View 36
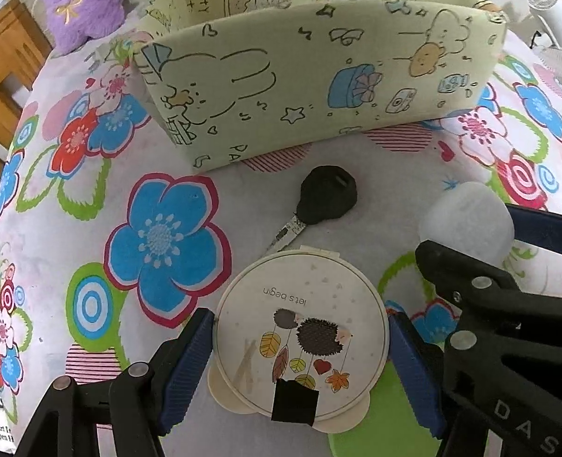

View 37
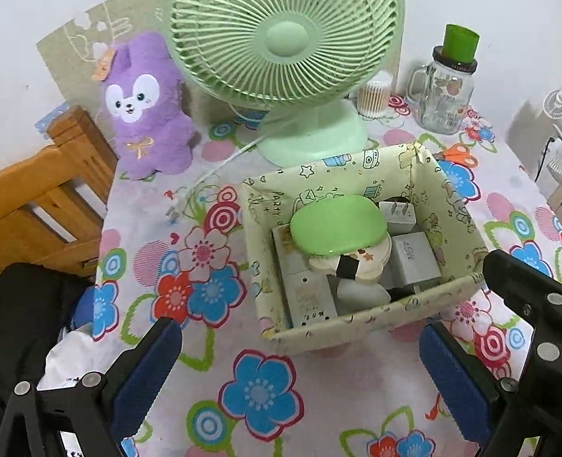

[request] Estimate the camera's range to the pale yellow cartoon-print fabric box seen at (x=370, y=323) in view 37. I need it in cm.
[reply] about 18.9 cm
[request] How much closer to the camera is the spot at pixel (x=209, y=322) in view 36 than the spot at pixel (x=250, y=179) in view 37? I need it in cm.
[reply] 15.8 cm
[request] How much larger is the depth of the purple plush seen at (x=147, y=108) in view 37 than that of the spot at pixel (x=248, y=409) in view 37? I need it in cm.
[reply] about 9.9 cm
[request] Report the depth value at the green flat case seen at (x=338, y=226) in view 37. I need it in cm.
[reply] about 26.5 cm
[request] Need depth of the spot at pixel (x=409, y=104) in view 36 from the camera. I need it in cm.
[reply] about 15.0 cm
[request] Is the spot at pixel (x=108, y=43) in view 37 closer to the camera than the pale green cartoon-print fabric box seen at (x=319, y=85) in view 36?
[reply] no
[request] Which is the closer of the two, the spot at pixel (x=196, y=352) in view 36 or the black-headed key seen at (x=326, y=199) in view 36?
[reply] the spot at pixel (x=196, y=352) in view 36
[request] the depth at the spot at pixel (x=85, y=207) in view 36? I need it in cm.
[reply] about 17.2 cm
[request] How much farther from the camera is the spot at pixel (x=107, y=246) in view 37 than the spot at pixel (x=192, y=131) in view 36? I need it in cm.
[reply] 24.0 cm
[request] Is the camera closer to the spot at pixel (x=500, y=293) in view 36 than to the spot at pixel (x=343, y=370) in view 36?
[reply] yes
